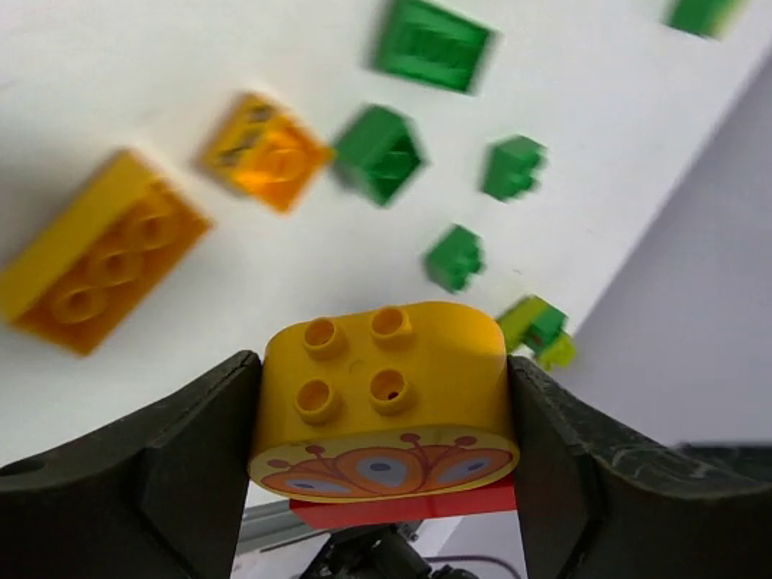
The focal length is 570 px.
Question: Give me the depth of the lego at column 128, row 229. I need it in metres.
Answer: Around 0.177 metres.

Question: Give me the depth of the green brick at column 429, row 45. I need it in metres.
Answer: Around 0.246 metres.

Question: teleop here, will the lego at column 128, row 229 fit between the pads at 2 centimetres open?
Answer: No.

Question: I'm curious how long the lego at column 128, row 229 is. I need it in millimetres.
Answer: Around 62 millimetres.

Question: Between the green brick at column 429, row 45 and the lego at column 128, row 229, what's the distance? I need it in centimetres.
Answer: Around 15.0 centimetres.

